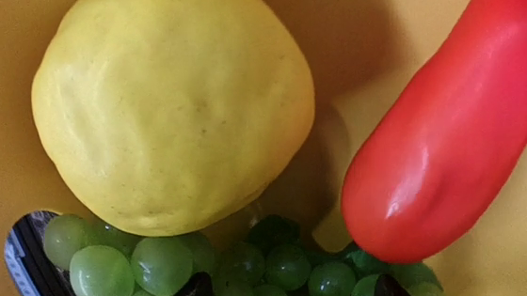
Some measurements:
Look at the red pepper: is the yellow fruit at x=172, y=90 to its left or its right in the photo? -> left
Which way does the red pepper have to go in the picture to reach the yellow fruit at x=172, y=90? Up or down? -> up
